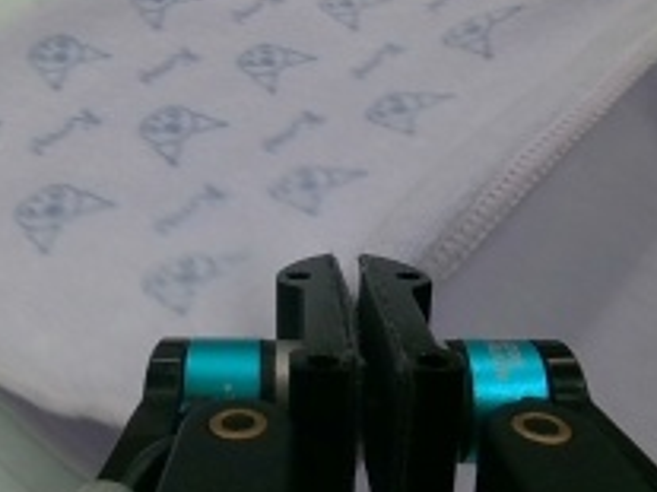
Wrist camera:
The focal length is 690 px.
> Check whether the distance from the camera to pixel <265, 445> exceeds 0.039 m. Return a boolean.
true
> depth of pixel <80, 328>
about 18.0 cm
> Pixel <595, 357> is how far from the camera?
about 21.0 cm
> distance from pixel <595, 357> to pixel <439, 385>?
about 14.8 cm
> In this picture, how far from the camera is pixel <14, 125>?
about 22.5 cm
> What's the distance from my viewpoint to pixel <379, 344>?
about 9.0 cm
